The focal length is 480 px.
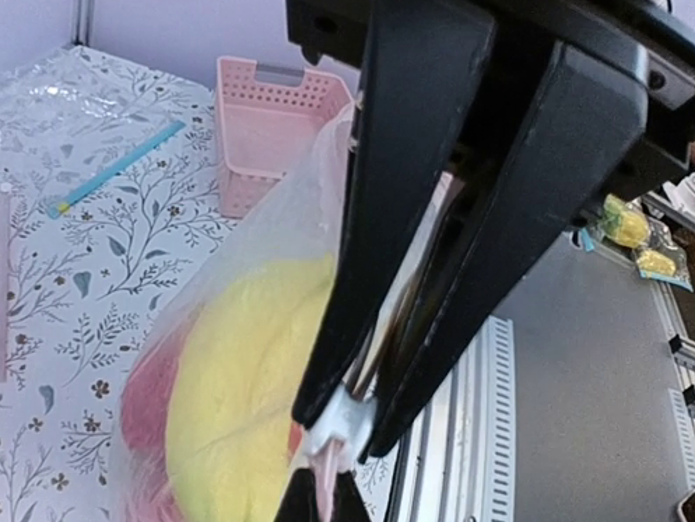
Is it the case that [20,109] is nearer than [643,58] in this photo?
No

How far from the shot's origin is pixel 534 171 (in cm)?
6.9

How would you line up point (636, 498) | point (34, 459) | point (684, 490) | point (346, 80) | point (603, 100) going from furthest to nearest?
point (346, 80), point (684, 490), point (636, 498), point (34, 459), point (603, 100)

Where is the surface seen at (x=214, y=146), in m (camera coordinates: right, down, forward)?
(-0.190, -0.164, 0.652)

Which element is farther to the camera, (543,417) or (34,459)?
(543,417)

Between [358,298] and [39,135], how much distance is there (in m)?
0.65

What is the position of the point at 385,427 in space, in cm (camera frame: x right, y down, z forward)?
(0.7, 2.9, 7.9)

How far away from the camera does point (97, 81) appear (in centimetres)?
66.5

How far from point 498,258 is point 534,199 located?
1.1 centimetres

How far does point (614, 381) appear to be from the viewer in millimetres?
610

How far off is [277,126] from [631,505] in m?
0.74

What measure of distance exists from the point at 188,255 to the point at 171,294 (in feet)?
0.19

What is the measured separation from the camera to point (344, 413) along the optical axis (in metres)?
0.08

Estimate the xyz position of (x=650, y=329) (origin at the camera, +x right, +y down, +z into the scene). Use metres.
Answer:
(0.544, 0.126, 0.733)

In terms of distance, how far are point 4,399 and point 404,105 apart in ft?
1.39

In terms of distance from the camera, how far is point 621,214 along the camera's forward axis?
82.3 cm

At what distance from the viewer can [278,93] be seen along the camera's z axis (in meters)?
0.74

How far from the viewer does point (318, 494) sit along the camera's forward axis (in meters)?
0.08

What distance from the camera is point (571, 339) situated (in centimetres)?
63.5

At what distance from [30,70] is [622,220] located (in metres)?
1.11

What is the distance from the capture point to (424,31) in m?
0.07

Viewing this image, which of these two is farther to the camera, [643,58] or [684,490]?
[684,490]

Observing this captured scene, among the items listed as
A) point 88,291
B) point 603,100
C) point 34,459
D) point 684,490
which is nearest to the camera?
point 603,100
